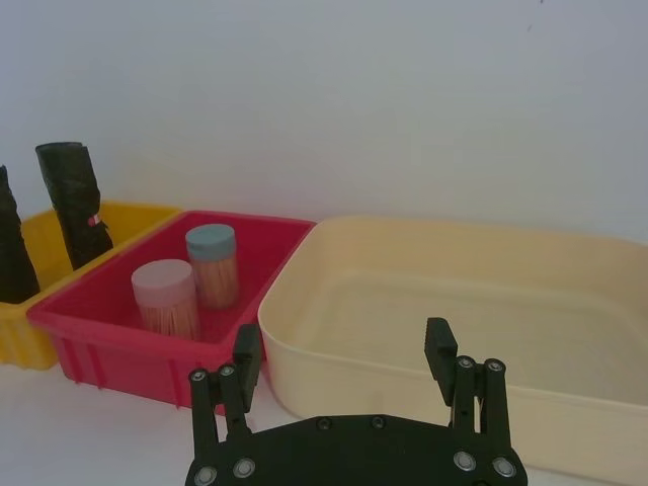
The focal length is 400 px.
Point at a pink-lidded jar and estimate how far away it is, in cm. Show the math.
Location: (163, 282)
Edges: (138, 303), (195, 297)
Span in pixels = sqrt((195 - 138)^2 + (303 - 297)^2) = 57 px
Actual span ≈ 4.6 cm
Distance from the camera = focal length * actual span / span in pixels = 400 * 4.6 / 57 = 32.3 cm
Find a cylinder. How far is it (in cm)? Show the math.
Location: (210, 242)
Edges: (209, 225), (219, 308)
Span in pixels = sqrt((219 - 209)^2 + (308 - 225)^2) = 84 px
Actual span ≈ 8.9 cm
Distance from the camera = focal length * actual span / span in pixels = 400 * 8.9 / 84 = 42.4 cm
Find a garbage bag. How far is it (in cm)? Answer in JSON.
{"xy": [66, 166], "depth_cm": 42.1}
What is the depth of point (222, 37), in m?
0.490
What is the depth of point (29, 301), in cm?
32.6
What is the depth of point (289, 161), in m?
0.533
